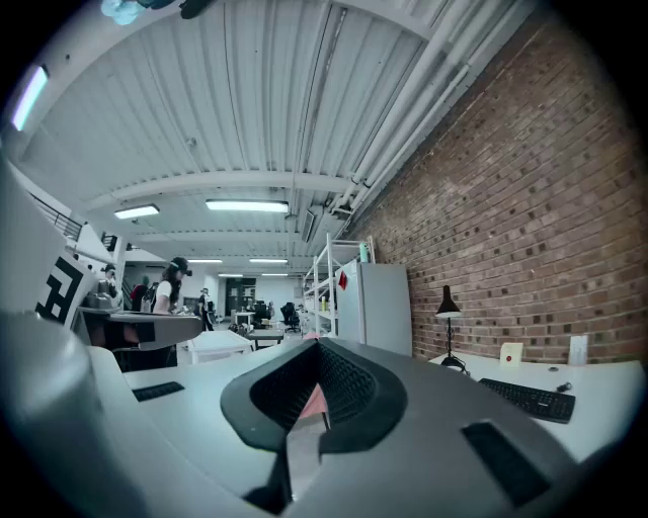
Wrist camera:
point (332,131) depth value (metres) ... 1.41
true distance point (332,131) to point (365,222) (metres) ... 1.34
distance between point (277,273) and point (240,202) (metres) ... 2.42
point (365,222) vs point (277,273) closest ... point (365,222)
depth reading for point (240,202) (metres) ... 1.88
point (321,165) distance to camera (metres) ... 1.87
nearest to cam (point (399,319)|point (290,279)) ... point (399,319)
